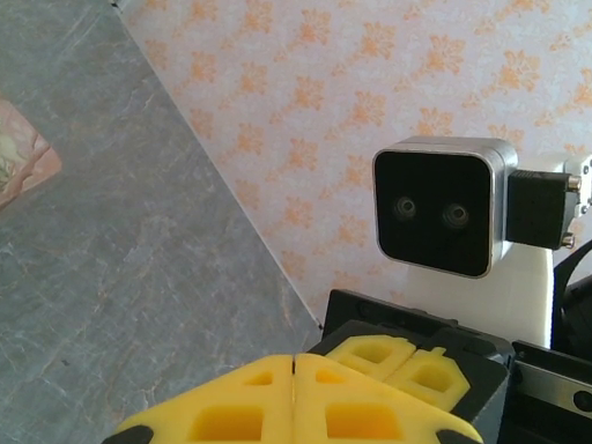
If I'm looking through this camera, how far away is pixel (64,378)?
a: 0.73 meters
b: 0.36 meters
b: 0.36 meters
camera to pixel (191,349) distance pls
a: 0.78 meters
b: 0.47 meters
b: 0.47 meters
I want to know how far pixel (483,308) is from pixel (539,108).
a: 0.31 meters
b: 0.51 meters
b: 0.51 meters
